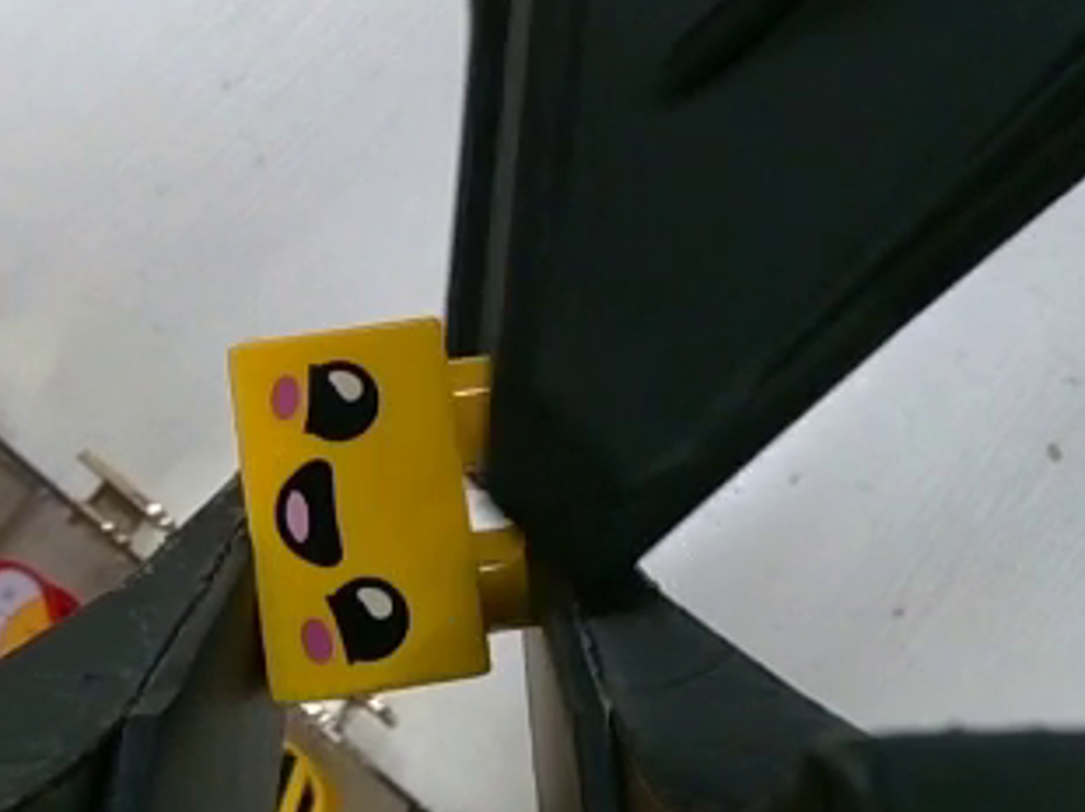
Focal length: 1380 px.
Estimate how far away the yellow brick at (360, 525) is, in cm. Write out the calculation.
Real size: about 3.1 cm
Opposite edges: (334, 332), (384, 692)
Size in pixels = sqrt((384 - 334)^2 + (692 - 332)^2) = 363 px
Distance = focal length * real size / size in pixels = 1380 * 3.1 / 363 = 11.8 cm
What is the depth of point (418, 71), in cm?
47.5
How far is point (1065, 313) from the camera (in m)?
0.431
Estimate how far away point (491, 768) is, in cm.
39.0
